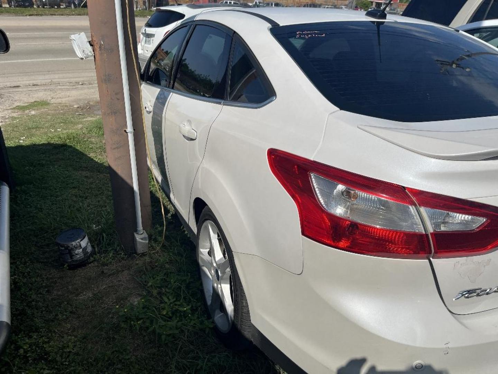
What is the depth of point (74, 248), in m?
3.002
